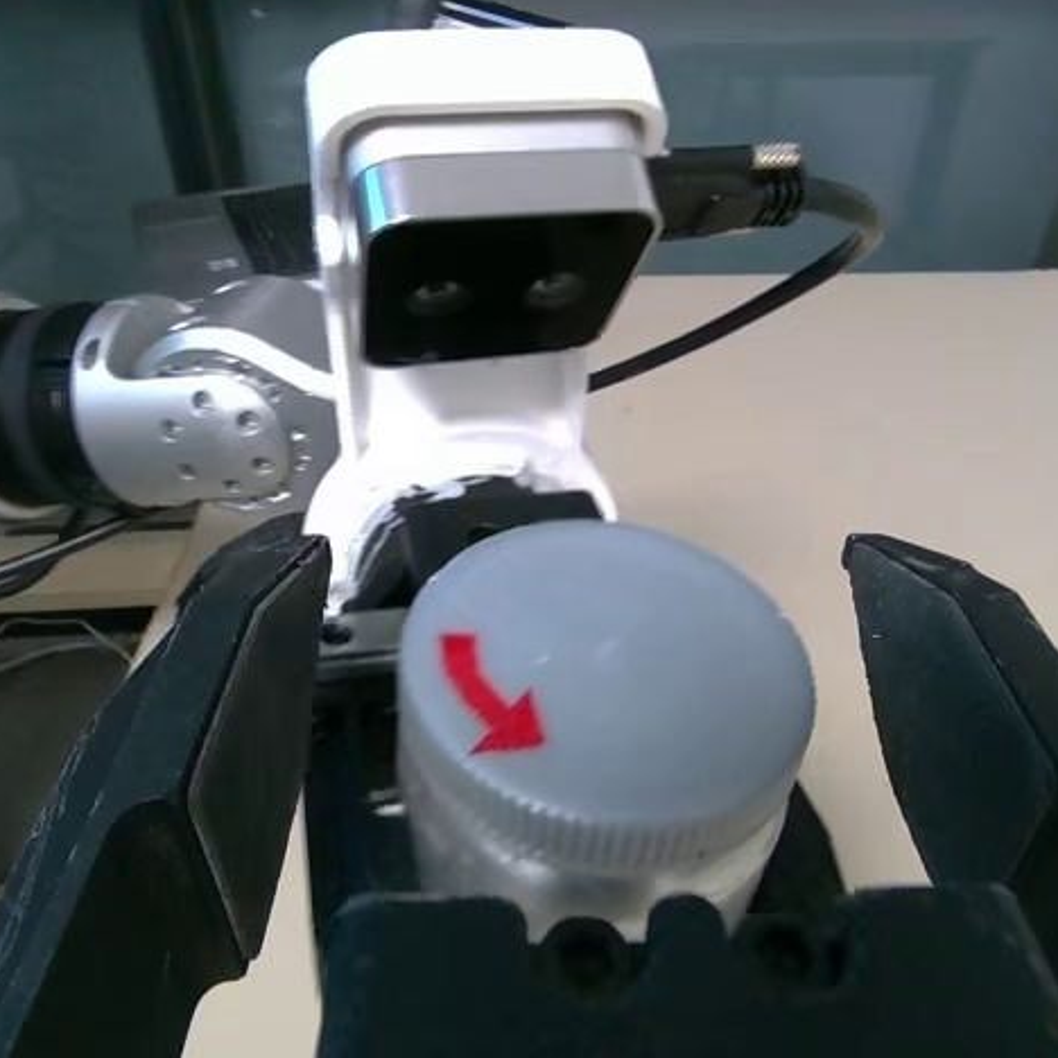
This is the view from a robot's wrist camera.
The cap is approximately 5.0 cm in width.
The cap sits 10.8 cm from the camera.
